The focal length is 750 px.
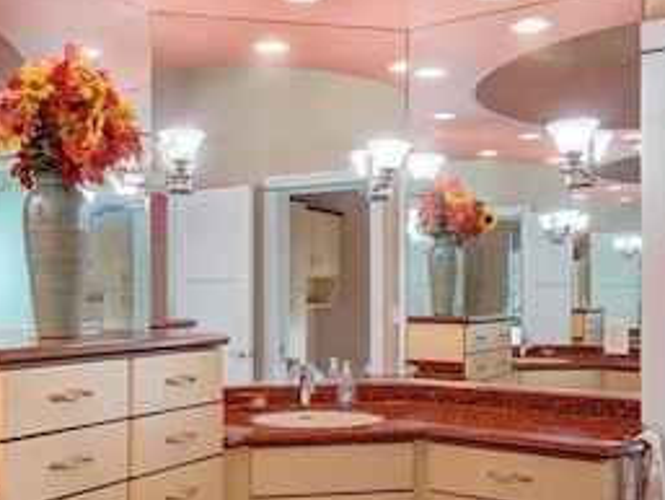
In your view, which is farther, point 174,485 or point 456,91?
point 456,91

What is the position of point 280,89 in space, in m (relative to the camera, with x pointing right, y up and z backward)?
(-0.23, 0.67, -3.20)

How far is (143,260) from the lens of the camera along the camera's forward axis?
9.63 ft

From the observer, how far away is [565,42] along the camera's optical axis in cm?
290

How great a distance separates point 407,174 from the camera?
3101 mm

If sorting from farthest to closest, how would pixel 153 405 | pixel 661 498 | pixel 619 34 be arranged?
pixel 619 34 → pixel 661 498 → pixel 153 405

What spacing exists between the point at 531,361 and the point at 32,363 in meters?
1.97

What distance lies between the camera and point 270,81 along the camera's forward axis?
3.20 metres

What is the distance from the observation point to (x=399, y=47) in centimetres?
307

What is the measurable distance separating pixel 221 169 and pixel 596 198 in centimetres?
146

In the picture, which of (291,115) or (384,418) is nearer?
(384,418)

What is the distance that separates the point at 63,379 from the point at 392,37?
197cm

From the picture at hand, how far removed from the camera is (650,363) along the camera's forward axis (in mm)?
2578

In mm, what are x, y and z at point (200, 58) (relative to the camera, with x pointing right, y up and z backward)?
(-555, 781, -3087)

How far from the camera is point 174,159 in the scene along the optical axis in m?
3.00

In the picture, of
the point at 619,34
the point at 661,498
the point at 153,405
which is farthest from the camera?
the point at 619,34

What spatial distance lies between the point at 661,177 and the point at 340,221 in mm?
1197

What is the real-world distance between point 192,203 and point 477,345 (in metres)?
1.28

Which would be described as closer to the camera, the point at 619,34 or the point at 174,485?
the point at 174,485

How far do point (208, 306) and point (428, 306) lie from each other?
90 centimetres

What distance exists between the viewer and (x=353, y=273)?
3.17m

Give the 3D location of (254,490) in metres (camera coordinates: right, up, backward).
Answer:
(-0.25, -0.75, -2.26)

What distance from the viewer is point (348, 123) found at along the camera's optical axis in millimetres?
3178
